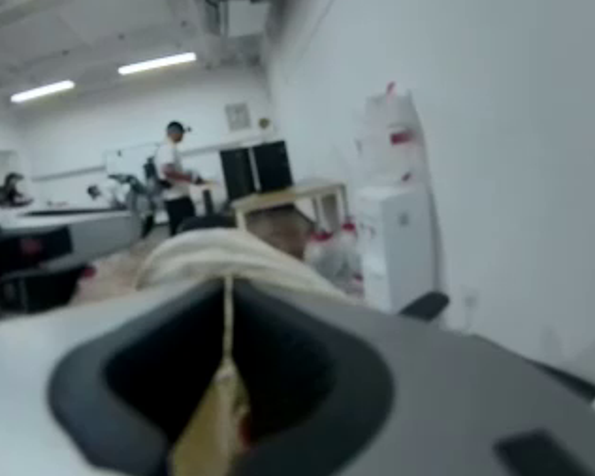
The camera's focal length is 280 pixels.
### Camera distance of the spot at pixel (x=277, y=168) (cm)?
It's roughly 267.4 centimetres from the lens.

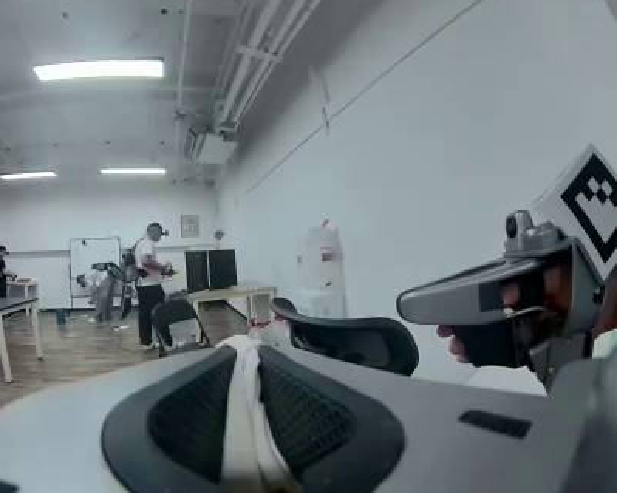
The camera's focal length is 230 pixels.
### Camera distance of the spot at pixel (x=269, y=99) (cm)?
It's roughly 258.9 centimetres from the lens.

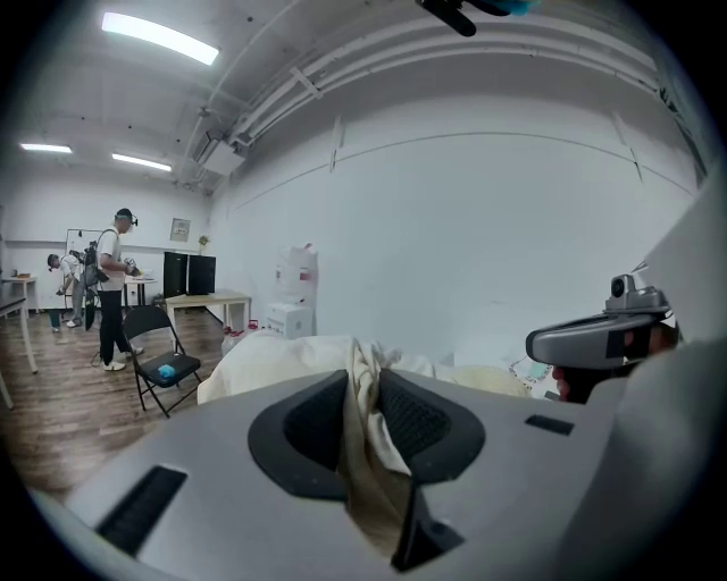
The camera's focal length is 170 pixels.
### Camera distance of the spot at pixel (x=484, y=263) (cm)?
It's roughly 84.8 centimetres from the lens.

